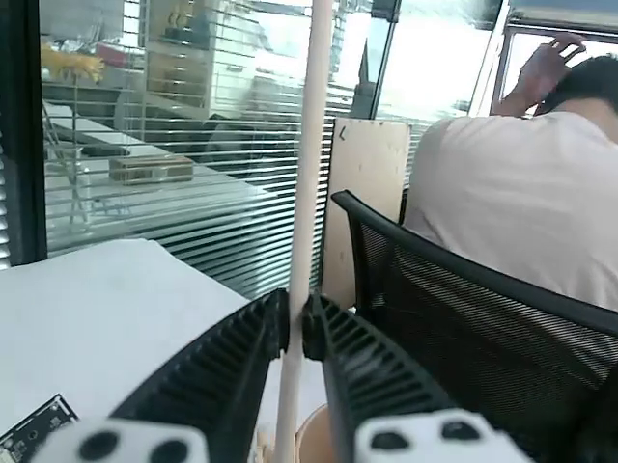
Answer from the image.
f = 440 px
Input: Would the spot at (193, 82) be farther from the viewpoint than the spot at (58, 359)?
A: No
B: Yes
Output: B
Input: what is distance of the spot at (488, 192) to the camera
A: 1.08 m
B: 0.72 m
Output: B
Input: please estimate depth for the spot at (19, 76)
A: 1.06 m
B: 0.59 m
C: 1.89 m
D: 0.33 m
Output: B
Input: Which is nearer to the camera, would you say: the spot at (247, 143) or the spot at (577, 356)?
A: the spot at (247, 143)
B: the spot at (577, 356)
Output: B
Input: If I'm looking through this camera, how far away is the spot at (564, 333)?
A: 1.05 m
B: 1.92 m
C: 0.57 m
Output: C
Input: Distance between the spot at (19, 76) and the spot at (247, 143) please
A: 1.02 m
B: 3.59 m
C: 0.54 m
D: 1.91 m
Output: C
